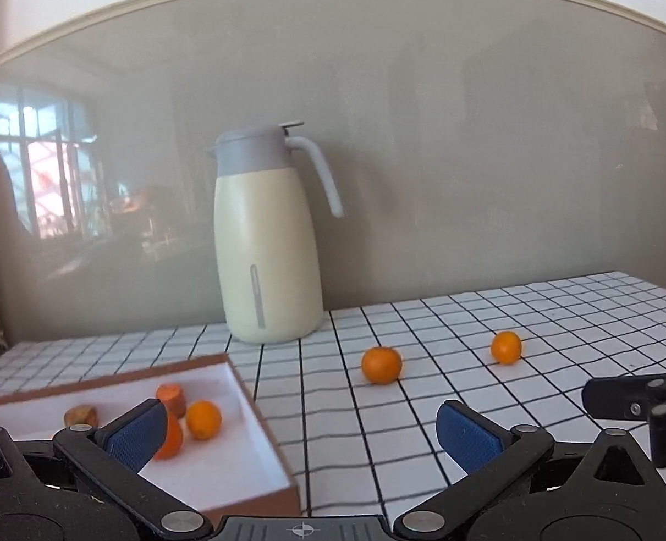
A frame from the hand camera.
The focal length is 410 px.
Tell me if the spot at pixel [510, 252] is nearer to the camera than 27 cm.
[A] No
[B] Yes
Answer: A
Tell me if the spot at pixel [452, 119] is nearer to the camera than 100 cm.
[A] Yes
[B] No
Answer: A
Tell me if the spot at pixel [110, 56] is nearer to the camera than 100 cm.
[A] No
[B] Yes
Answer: B
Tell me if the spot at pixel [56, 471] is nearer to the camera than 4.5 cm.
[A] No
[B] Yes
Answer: A
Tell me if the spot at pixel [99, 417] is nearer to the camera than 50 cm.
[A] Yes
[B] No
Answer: A
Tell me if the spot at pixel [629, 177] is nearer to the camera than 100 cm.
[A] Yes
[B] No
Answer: A
